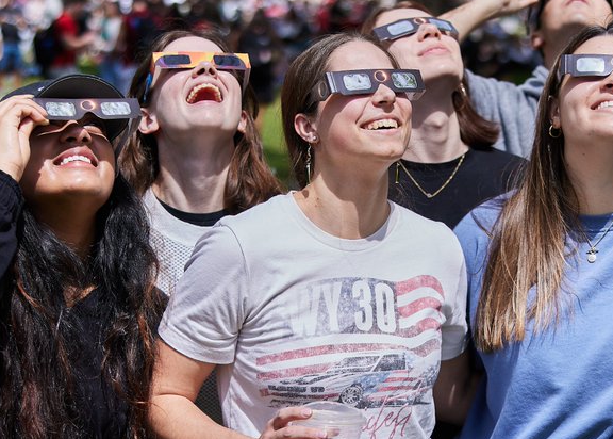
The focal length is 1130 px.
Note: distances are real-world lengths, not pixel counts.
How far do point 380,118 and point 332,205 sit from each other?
0.24 meters

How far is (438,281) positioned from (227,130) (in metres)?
0.94

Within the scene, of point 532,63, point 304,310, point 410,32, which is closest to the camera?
point 304,310

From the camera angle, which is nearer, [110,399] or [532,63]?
[110,399]

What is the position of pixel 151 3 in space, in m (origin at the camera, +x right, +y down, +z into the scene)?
(-2.21, -3.08, 16.27)

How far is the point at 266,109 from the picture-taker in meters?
18.6

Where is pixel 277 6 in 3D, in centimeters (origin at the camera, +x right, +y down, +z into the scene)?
(-106, -779, 4148)

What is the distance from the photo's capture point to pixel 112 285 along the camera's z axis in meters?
2.79

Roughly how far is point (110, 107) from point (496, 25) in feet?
73.7

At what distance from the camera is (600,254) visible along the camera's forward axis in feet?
8.90

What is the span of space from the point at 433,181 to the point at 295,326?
1.30m

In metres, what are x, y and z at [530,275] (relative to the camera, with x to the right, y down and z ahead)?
(0.54, 0.14, 2.71)

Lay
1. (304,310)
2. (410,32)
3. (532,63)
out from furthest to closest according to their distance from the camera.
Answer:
(532,63)
(410,32)
(304,310)

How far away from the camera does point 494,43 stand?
1749 centimetres

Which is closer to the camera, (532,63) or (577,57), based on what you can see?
(577,57)

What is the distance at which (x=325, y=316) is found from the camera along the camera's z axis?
2546mm

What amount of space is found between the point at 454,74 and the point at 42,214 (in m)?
1.59

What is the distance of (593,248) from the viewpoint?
2.73m

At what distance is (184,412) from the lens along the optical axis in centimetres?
258

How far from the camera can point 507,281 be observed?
274 cm

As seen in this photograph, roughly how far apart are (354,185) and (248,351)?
0.46 metres

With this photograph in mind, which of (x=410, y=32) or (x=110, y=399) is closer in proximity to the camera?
(x=110, y=399)

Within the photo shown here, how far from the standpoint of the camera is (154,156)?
345 centimetres
